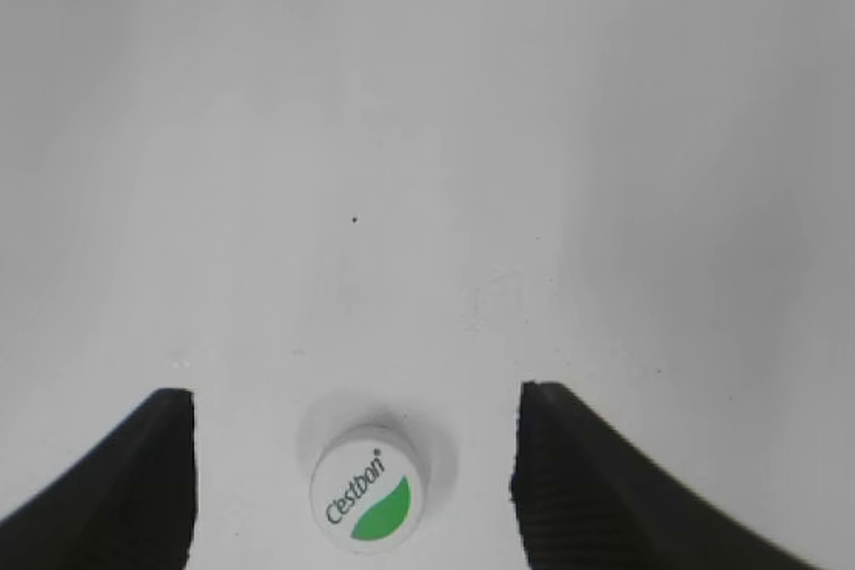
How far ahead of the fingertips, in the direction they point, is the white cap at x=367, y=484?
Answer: Roughly 0.058 m.
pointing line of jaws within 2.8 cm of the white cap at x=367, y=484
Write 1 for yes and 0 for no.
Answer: 0
